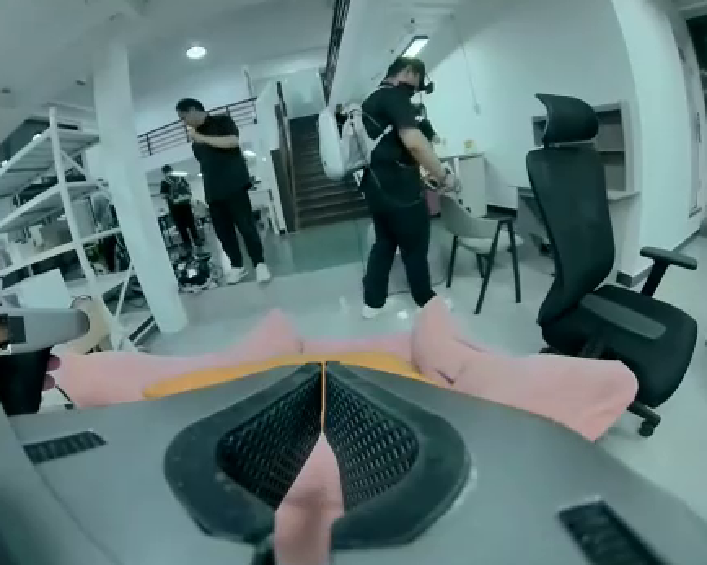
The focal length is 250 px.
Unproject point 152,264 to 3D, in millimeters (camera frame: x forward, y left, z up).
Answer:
(1633, 1632, 100)

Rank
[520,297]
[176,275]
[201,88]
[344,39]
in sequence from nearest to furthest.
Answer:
[520,297], [176,275], [344,39], [201,88]

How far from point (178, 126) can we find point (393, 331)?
825.0 cm

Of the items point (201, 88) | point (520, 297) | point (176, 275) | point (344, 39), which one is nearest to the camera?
point (520, 297)

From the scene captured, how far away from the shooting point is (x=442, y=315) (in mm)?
678

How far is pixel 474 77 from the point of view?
218.6 cm

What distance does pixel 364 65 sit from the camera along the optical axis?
10.024 feet

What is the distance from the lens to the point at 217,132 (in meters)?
1.495

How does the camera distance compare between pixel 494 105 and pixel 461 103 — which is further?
pixel 461 103

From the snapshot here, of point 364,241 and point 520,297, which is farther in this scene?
point 364,241

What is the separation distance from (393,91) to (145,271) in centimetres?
221.7

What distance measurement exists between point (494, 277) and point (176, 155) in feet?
27.447

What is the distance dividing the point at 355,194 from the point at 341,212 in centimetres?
52.3

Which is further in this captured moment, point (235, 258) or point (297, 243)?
point (297, 243)

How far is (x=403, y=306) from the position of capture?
183.8cm

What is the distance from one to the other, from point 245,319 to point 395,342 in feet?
5.077

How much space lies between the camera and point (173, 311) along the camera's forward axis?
72.77 inches

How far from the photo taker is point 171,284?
185.7 cm

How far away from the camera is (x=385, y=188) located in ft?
4.119

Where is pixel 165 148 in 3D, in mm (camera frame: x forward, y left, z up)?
(5595, 5765, 4004)

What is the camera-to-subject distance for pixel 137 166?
1.416m

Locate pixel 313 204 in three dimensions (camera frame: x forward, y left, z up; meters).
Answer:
(3.999, 0.666, 1.322)

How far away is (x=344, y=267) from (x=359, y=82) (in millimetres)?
3916
